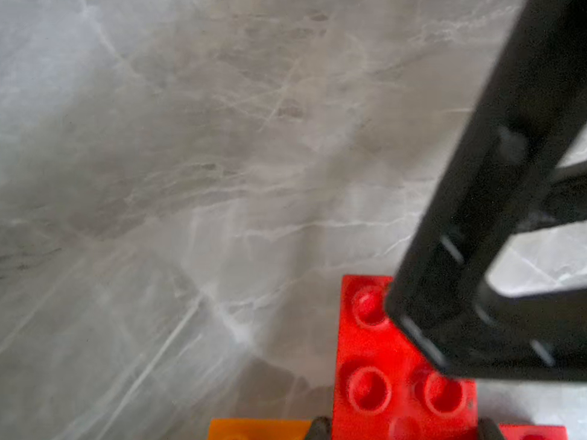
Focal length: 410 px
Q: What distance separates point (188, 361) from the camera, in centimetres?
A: around 13.7cm
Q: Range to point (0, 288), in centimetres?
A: around 15.2cm
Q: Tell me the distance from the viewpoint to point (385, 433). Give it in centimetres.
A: around 8.4cm
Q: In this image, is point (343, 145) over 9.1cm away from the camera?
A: yep
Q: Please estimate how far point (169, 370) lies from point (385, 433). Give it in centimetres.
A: around 7.6cm
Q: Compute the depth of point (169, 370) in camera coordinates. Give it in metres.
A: around 0.137m
